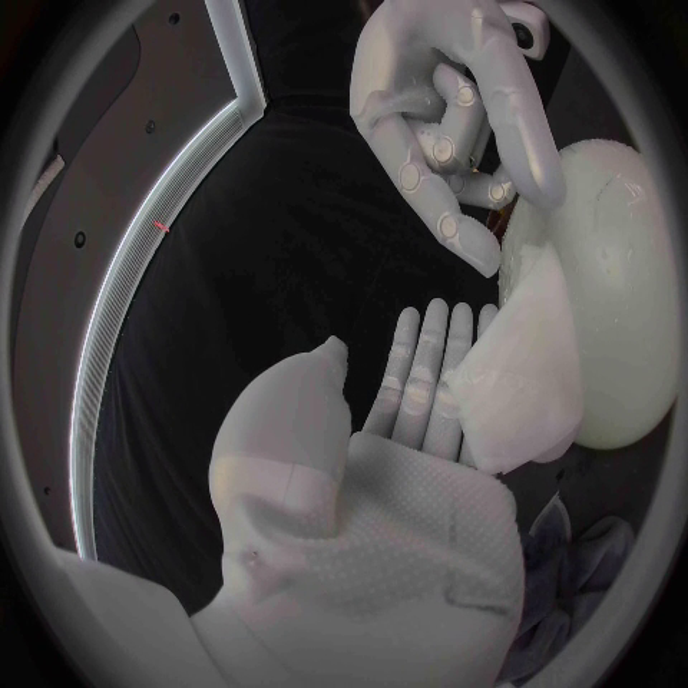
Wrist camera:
Under 80 centimeters from the camera, the spot at pixel (371, 300)?
yes
Depth reading at the spot at pixel (252, 370) in cm?
59.9 centimeters
What's the range from the camera to the spot at pixel (247, 321) in cm?
63.1 centimeters
depth from camera for the spot at pixel (354, 145)
I need it in cm.
73.6 centimeters
How much distance separates the camera from the spot at pixel (235, 265) in cm?
67.7 centimeters
How far from the camera would you say the spot at pixel (303, 221) is in cm?
68.0 centimeters
What's the distance between the spot at pixel (247, 321) and the spot at pixel (252, 370) in cm?
14.2 centimeters
Now find how far the spot at pixel (354, 145) is from the spot at pixel (371, 300). I need it in cm.
65.7 centimeters
